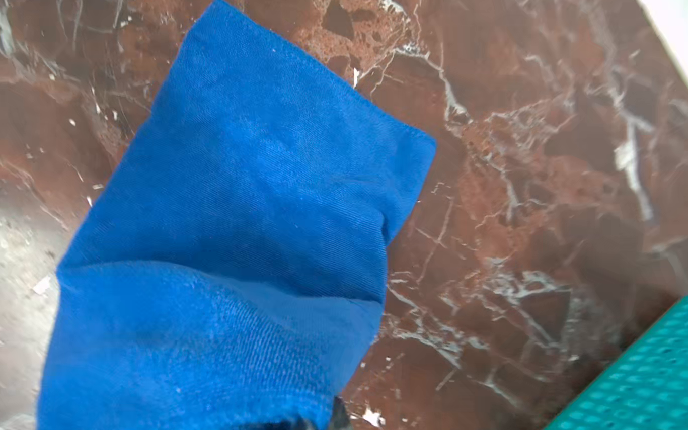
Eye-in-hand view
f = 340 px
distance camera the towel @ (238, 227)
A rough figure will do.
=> roughly 21 centimeters
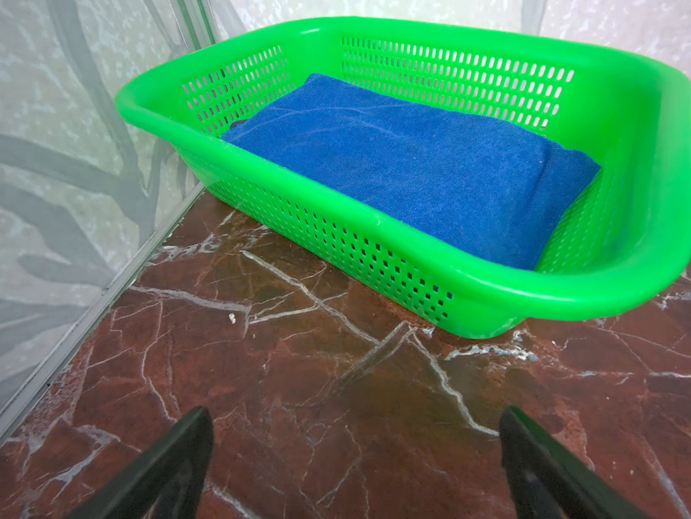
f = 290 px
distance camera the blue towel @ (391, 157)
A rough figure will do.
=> roughly 23 centimeters
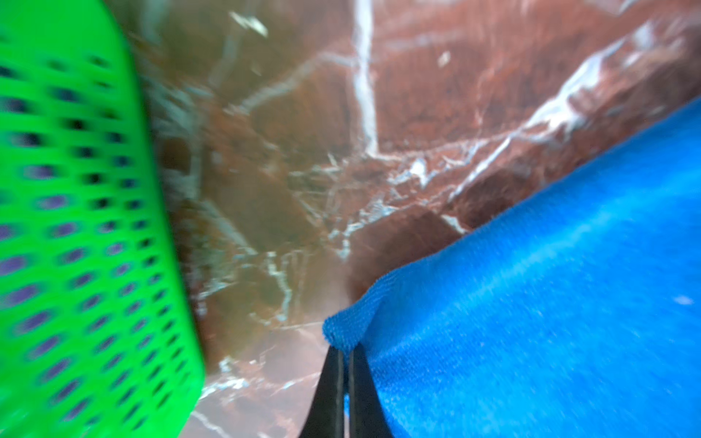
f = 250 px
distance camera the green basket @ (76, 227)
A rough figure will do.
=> roughly 7 centimeters
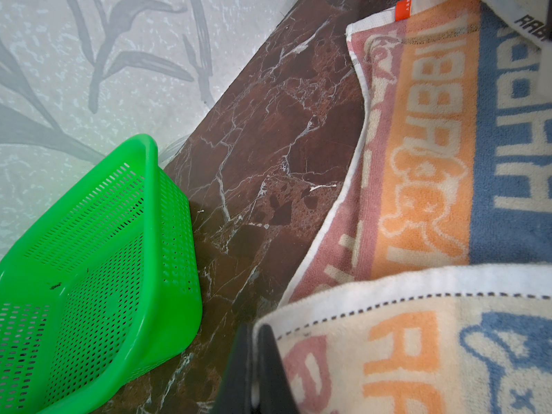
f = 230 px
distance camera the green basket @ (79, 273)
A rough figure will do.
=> roughly 38 centimeters
